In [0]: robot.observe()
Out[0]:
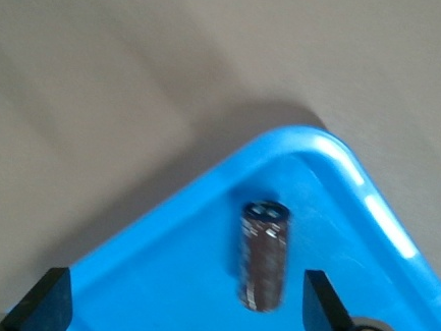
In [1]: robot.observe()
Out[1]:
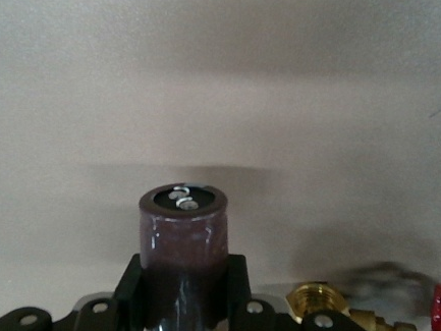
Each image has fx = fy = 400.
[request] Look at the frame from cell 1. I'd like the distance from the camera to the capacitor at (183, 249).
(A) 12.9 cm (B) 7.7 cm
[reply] (A) 12.9 cm
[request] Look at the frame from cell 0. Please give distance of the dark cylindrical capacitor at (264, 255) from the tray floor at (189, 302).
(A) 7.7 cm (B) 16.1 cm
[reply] (A) 7.7 cm
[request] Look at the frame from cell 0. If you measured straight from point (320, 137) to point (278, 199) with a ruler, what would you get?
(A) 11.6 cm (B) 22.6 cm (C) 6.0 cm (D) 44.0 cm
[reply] (C) 6.0 cm
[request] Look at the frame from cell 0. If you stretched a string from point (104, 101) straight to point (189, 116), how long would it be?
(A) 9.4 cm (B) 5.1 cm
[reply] (B) 5.1 cm
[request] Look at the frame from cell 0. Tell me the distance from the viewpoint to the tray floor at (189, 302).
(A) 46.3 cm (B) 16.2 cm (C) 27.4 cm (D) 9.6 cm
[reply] (C) 27.4 cm
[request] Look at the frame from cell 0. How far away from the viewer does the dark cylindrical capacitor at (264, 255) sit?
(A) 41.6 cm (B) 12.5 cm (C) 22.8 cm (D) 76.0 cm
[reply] (C) 22.8 cm
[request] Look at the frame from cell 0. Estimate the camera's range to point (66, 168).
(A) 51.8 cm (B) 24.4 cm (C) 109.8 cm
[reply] (B) 24.4 cm
